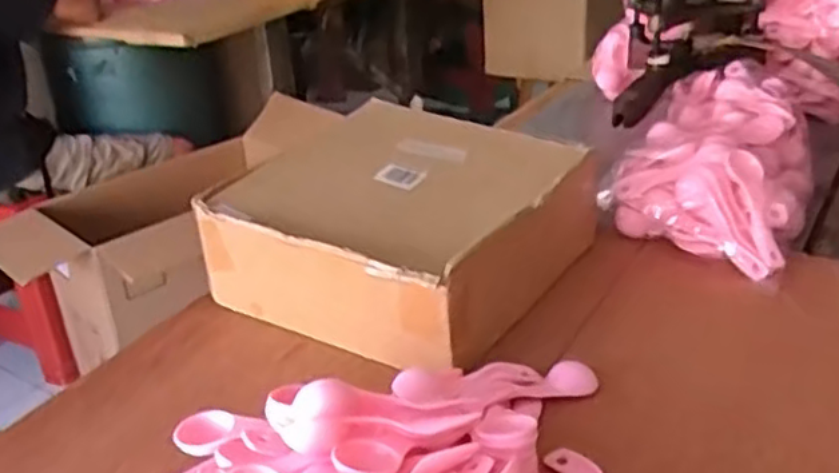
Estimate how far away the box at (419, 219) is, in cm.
74.4
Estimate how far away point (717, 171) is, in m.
0.809
